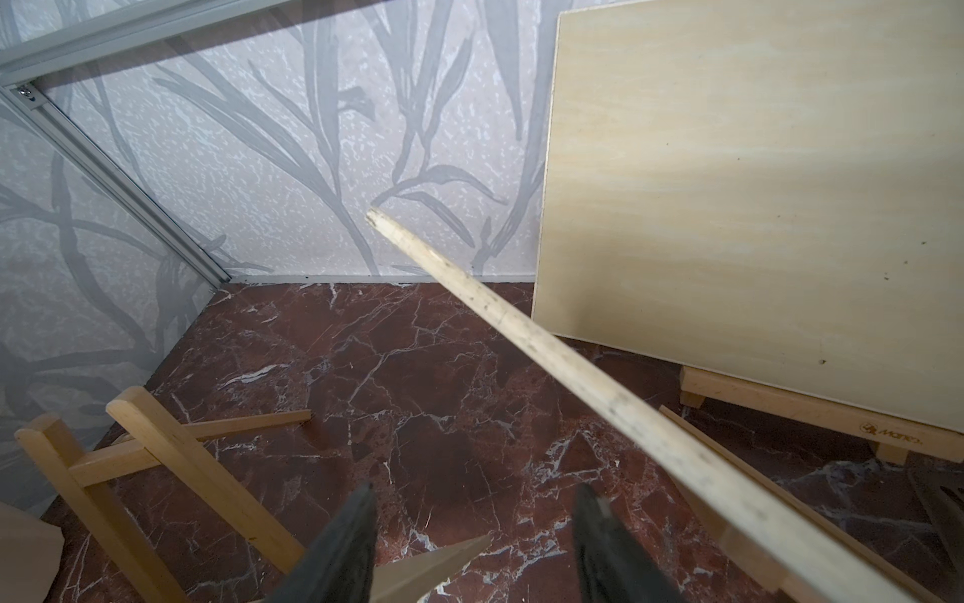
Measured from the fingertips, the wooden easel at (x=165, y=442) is 24.9 cm away.
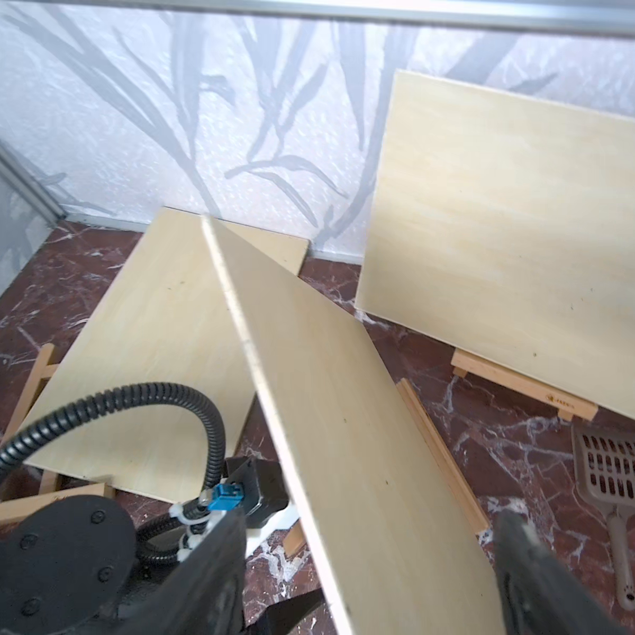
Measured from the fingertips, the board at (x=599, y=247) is 41.6 cm away.
